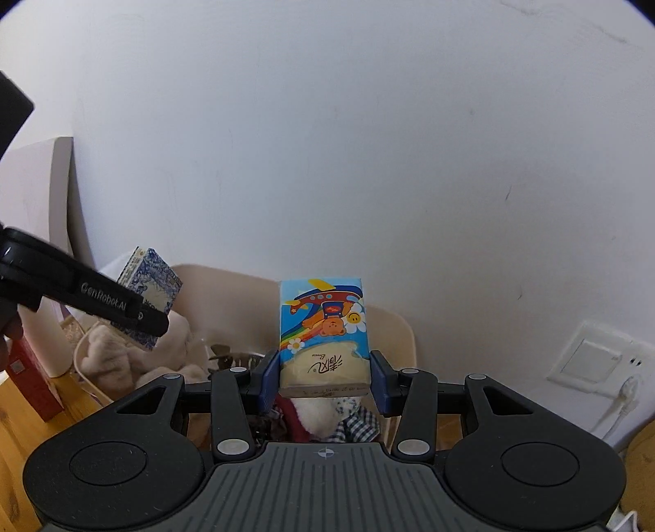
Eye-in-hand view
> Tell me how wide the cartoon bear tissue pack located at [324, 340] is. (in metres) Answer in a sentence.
The width across the cartoon bear tissue pack located at [324, 340] works out to 0.036 m.
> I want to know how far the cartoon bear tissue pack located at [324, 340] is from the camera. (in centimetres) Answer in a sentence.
From the viewpoint of this photo, the cartoon bear tissue pack located at [324, 340] is 12.6 cm away.
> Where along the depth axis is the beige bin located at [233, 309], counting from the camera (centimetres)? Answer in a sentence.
The range from the camera to the beige bin located at [233, 309] is 36.2 cm.
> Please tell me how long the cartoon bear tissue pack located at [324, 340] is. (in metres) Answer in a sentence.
A ruler laid along the cartoon bear tissue pack located at [324, 340] would read about 0.053 m.
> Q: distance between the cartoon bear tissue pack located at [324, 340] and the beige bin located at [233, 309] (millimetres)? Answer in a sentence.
The segment joining the cartoon bear tissue pack located at [324, 340] and the beige bin located at [233, 309] has a length of 260 mm.
